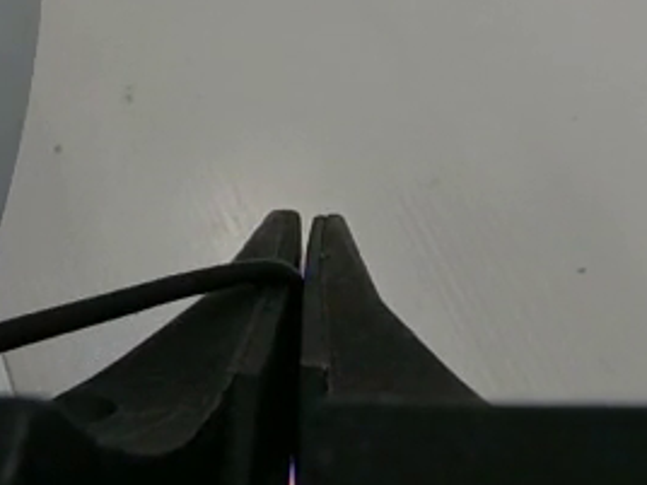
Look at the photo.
Query: What distance separates the spot at pixel column 90, row 256 from the camera?
Result: Roughly 0.395 m
Query: What distance separates the spot at pixel column 235, row 319 from the camera?
Result: Roughly 0.100 m
Query: What distance separates the spot at pixel column 621, row 145 from the camera?
Result: Roughly 0.408 m
Query: What distance separates the spot at pixel column 54, row 47 from the camera?
Result: Roughly 0.441 m
